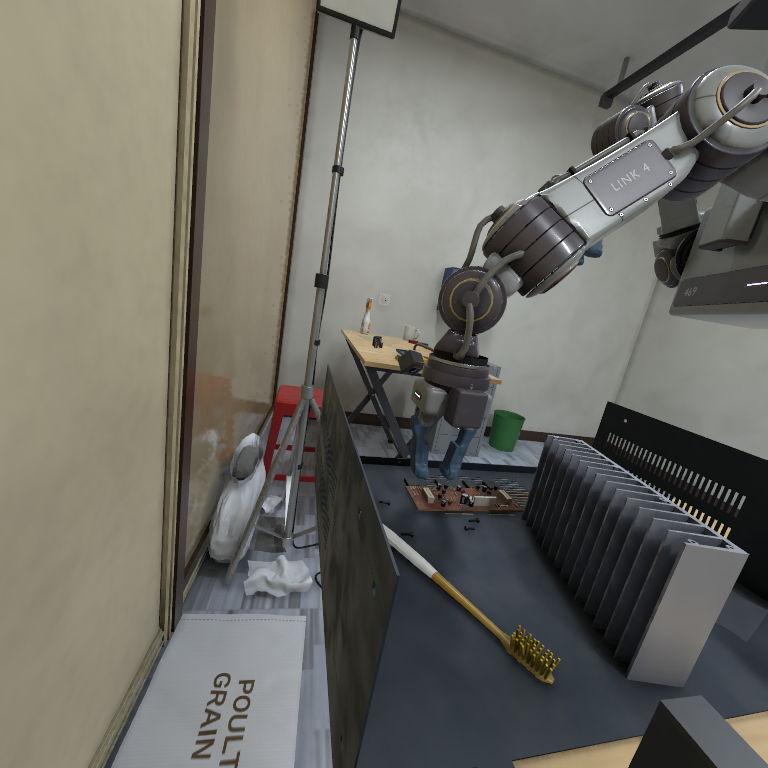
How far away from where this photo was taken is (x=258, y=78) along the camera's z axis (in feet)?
3.376

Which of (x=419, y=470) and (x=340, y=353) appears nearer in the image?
(x=419, y=470)

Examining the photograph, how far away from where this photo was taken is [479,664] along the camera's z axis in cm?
21.9

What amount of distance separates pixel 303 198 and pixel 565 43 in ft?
5.927

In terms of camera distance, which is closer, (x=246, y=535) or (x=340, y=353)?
(x=246, y=535)

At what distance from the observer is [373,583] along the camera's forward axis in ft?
0.437

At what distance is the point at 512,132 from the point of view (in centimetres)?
232.8

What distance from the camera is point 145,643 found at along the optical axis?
77.8 centimetres

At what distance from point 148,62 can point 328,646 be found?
74.7cm

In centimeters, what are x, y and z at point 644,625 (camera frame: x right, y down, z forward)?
(17.7, 16.4, 23.3)

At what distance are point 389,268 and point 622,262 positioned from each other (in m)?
1.909

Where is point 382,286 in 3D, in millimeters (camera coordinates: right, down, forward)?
(-11, -688, 2423)

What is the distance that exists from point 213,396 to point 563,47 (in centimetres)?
281.1

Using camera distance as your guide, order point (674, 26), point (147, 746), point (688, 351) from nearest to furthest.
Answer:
point (147, 746)
point (674, 26)
point (688, 351)

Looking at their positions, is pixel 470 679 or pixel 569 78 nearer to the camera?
pixel 470 679

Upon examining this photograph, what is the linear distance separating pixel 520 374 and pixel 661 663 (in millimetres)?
2783

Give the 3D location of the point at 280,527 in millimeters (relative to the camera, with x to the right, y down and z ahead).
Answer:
(-400, 555, 1327)

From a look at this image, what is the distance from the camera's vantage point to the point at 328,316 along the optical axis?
7.886ft

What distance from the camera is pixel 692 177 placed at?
32.7 centimetres

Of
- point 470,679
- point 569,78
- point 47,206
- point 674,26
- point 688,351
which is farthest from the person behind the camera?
point 688,351

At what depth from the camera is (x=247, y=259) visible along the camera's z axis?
1198 millimetres

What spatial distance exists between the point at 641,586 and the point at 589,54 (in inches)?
119.11

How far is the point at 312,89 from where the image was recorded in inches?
80.43
